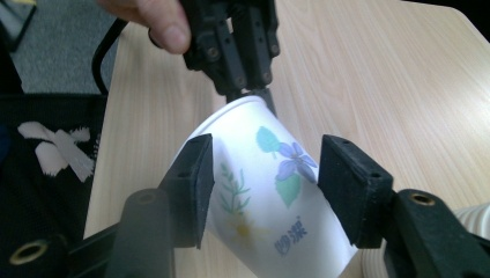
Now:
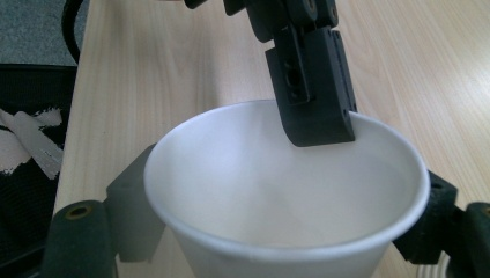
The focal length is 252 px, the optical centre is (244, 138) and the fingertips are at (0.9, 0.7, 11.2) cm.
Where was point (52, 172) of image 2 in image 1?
[83, 176]
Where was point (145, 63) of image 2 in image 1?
[156, 92]
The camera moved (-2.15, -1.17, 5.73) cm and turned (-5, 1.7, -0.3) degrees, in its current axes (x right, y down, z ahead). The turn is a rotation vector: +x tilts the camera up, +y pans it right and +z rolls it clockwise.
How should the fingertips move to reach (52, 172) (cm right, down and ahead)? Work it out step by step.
In image 1: (83, 176)
Lens distortion: small
With the camera's turn undone = (83, 176) rotated by (5, -1.7, 0.3) degrees = (74, 153)
Disparity in x = 74 - 52 = 22 px
Pixels from centre = 74 - 244 = -170 px
Depth = (focal length * move right - pixels from centre * move ahead) / disparity = (252 * (-2.15) - (-170) * 5.73) / 22 = (-541.8 - (-974.1)) / 22 = 432.3 / 22 = 19.7 cm
Right of the camera ~ -15.2 cm
Down from the camera ~ 2.6 cm
Offset = (right, down, depth) - fingertips = (-15.2, 2.6, 19.7) - (0.9, 0.7, 11.2) = (-16.1, 1.9, 8.5) cm
Between the fingers? no
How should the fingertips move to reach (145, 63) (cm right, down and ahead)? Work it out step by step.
In image 1: (156, 92)
Lens distortion: small
With the camera's turn undone = (156, 92) rotated by (5, -1.7, 0.3) degrees = (146, 68)
Disparity in y = 68 - 63 = 5 px, too small to triangulate
Estimated depth ~ 19.4 cm
Right of the camera = (x - centre x) * depth / focal length = (145 - 244) * 19.4 / 252 = -7.6 cm
Down from the camera = (y - centre y) * depth / focal length = (63 - 138) * 19.4 / 252 = -5.8 cm
Offset = (right, down, depth) - fingertips = (-7.6, -5.8, 19.4) - (0.9, 0.7, 11.2) = (-8.5, -6.5, 8.2) cm
Between the fingers? no
